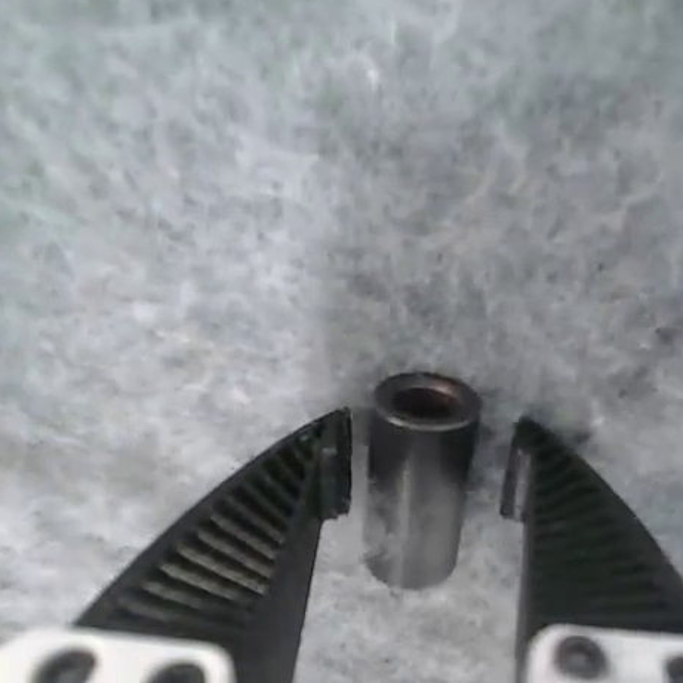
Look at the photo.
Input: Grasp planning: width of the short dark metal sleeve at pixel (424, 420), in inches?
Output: 0.7
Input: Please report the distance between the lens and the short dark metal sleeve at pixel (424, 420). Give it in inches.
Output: 4.2
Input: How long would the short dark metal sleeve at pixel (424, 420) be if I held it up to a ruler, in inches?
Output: 1.5
